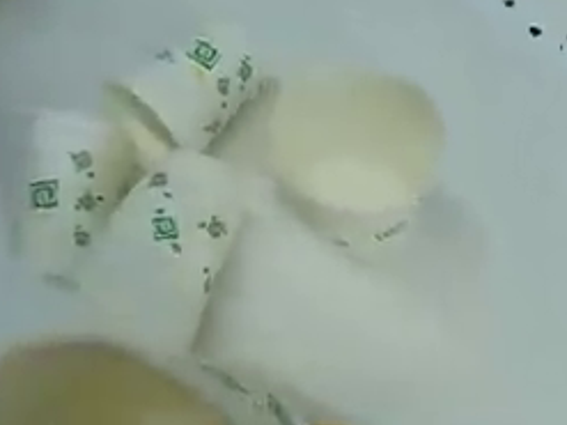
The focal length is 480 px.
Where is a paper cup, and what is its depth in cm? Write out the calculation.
Position in the image: (354, 141)
Edges: (272, 163), (435, 163)
Size in pixels = 435 - 272 = 163 px
Real size ≈ 6.6 cm
Distance = focal length * real size / size in pixels = 480 * 6.6 / 163 = 19.4 cm
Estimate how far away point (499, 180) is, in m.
0.270
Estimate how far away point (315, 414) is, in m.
0.225
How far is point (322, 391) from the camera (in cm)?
23.0
